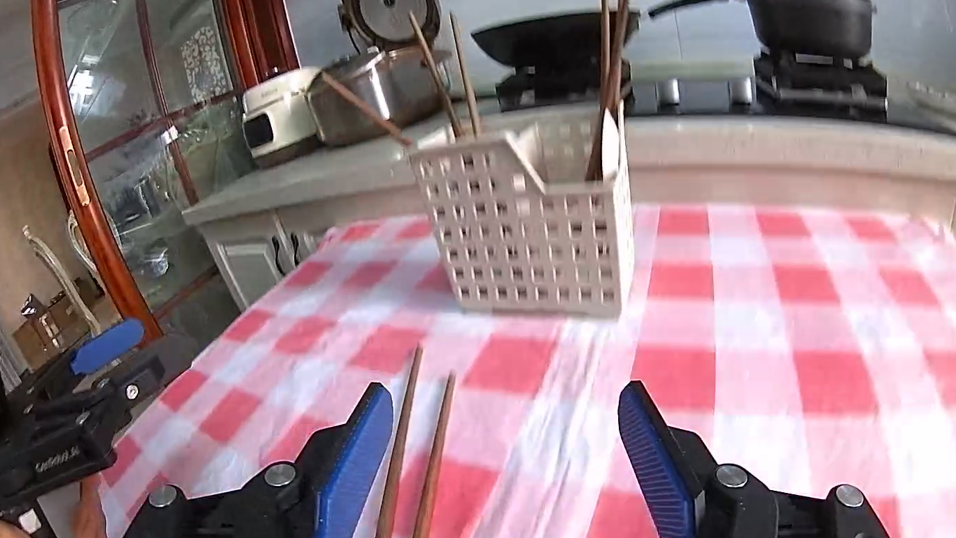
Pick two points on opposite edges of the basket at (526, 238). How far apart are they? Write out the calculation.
Real size ≈ 13.8 cm
Opposite edges: (515, 131), (533, 311)
Size in pixels = √((533 - 515)² + (311 - 131)²) = 181 px
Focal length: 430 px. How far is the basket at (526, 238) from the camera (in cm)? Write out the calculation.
Depth = focal length × real size / size in pixels = 430 × 13.8 / 181 = 32.8 cm
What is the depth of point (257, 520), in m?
0.061
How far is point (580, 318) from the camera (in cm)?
32.6
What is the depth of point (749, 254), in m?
0.350
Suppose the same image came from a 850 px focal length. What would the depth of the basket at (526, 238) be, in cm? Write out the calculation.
Depth = focal length × real size / size in pixels = 850 × 13.8 / 181 = 64.8 cm
